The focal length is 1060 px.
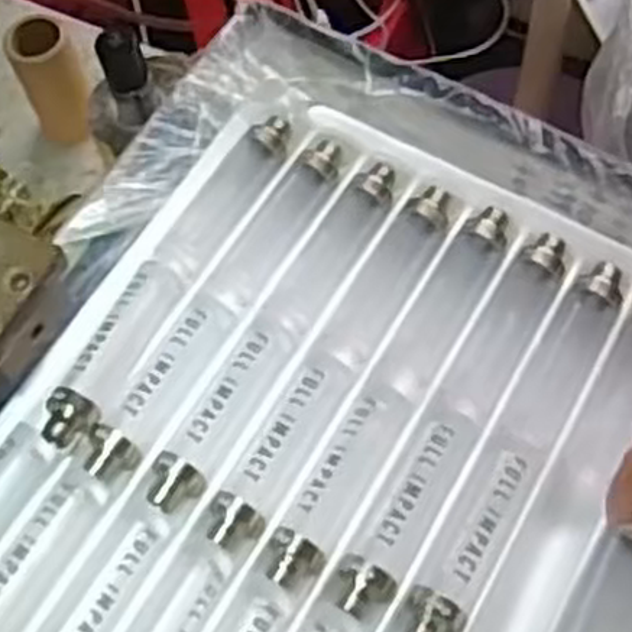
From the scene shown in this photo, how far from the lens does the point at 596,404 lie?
0.429m

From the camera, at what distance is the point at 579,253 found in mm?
457

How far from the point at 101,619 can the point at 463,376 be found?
0.165 metres

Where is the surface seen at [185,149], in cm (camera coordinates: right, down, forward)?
(-6.1, -7.8, 49.2)

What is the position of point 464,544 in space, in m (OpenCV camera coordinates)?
(0.054, 0.082, 0.396)

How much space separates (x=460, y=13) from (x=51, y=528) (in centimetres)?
110.2

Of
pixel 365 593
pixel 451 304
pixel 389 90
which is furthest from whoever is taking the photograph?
pixel 389 90

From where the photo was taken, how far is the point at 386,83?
50.6cm

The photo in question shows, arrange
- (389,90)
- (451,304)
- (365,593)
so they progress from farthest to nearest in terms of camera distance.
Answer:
(389,90)
(451,304)
(365,593)

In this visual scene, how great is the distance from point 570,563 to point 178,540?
147 millimetres

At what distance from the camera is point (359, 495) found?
410 millimetres

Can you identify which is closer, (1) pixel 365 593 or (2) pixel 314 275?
(1) pixel 365 593

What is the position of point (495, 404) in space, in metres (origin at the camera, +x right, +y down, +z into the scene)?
(0.072, 0.035, 0.429)

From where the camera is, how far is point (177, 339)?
1.433 ft

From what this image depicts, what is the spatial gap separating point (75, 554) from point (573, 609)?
0.609ft

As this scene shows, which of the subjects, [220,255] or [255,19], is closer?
[220,255]

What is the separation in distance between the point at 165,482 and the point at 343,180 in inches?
6.05

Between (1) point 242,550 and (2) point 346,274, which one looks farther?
(2) point 346,274

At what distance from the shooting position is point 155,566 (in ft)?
1.332

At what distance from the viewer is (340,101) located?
1.664ft

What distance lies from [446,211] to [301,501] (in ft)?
0.465

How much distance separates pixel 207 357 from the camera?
443 millimetres

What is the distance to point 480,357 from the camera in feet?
1.436
